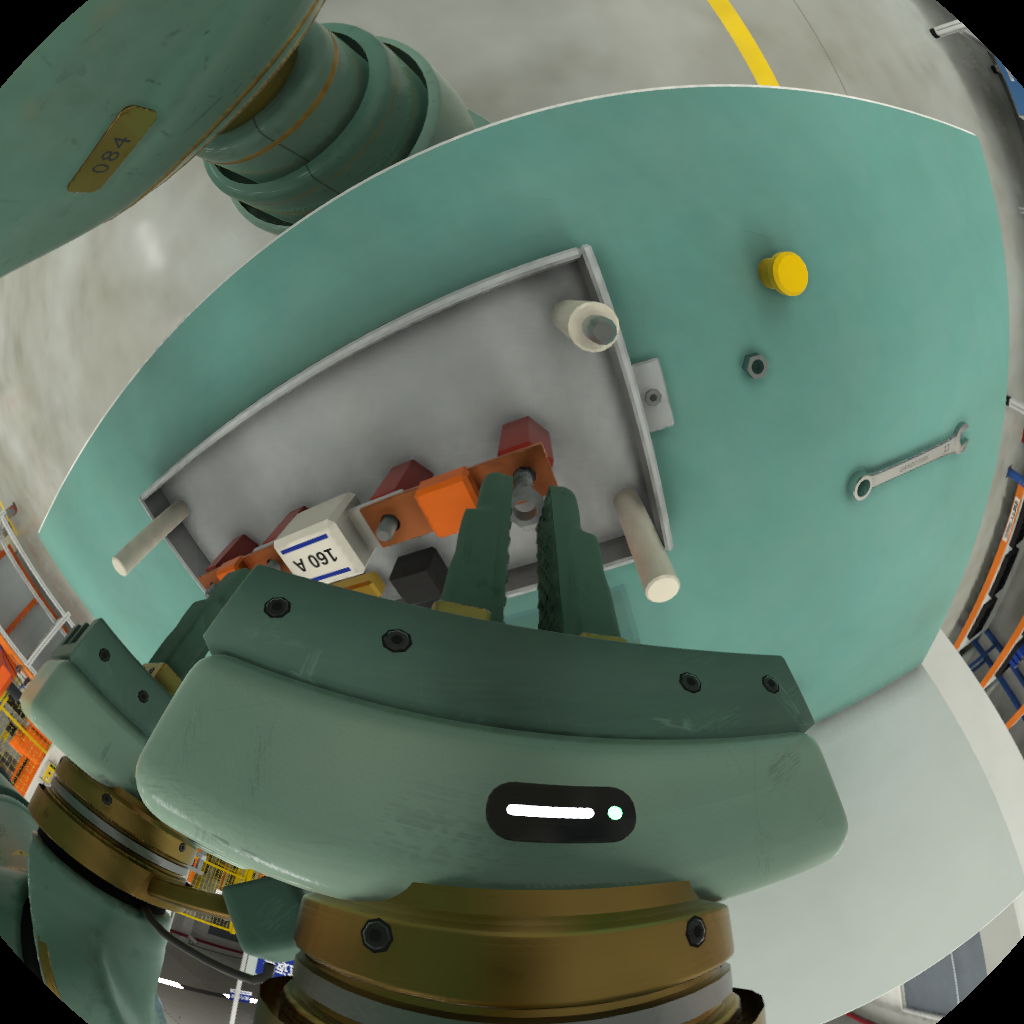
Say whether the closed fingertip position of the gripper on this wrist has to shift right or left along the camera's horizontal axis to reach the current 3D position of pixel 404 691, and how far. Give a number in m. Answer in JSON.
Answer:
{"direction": "left", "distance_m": 0.020}

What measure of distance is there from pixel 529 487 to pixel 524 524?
1.4cm

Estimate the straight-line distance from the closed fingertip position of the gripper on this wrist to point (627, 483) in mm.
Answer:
96

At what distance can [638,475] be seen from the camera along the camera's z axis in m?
0.22

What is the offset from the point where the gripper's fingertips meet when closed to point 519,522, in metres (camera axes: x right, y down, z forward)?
(-0.002, 0.008, -0.001)

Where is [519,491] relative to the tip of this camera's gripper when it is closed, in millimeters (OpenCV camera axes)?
(-2, -4, -4)

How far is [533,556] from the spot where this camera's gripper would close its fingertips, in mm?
106

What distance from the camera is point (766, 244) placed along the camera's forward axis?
153 millimetres

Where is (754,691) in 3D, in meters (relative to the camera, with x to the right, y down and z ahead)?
(0.046, 0.034, 0.061)

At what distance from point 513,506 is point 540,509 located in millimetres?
10

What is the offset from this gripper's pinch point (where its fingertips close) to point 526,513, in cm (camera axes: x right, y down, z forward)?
(0.1, 0.4, 0.3)

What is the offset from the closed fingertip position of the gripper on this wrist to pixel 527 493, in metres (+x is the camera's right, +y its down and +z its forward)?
(0.001, -0.003, -0.007)

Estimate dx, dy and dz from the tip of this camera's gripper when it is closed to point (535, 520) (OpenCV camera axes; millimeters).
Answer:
(4, 7, -2)

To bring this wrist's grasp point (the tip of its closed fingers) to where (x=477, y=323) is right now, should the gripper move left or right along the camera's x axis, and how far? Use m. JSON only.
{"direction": "left", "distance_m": 0.022}

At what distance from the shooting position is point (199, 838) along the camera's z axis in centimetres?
2.5

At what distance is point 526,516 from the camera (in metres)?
0.15

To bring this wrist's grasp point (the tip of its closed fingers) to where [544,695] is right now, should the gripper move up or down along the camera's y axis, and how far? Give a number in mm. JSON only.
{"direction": "down", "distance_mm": 31}

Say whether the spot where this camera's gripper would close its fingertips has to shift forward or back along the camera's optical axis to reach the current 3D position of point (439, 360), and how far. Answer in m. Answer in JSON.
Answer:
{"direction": "forward", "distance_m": 0.041}

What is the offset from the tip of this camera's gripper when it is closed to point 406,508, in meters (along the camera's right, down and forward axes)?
(-0.054, 0.002, 0.030)
